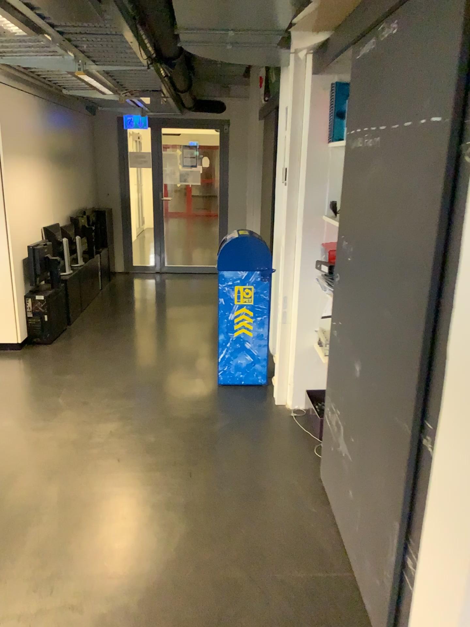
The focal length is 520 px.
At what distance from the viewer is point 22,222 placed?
4.30m

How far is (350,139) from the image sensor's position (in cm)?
210

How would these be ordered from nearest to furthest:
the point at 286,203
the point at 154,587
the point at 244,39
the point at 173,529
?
the point at 154,587 → the point at 173,529 → the point at 244,39 → the point at 286,203

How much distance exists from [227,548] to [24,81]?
378 centimetres

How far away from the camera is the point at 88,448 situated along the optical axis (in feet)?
9.39

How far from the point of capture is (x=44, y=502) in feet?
7.89

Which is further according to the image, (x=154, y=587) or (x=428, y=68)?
(x=154, y=587)

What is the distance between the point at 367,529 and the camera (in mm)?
1826

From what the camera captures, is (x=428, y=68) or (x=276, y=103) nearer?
(x=428, y=68)

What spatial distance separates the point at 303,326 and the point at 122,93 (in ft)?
8.77

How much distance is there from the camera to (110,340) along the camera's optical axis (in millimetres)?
4535

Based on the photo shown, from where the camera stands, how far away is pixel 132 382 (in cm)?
374

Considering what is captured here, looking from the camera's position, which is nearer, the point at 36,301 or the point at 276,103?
the point at 276,103

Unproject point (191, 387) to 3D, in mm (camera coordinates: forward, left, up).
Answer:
(3695, 306, -571)

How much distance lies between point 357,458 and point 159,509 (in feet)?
3.22

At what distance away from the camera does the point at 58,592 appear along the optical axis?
1911 millimetres

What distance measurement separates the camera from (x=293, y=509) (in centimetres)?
240

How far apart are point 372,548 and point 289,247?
1906 millimetres

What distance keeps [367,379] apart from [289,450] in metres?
1.19

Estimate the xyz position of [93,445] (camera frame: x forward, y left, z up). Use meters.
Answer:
(2.89, 0.78, -0.77)

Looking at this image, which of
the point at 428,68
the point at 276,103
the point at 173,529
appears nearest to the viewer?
the point at 428,68

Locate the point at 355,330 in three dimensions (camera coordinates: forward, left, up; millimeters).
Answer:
(2045, -476, -95)

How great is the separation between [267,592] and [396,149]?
1.62 meters
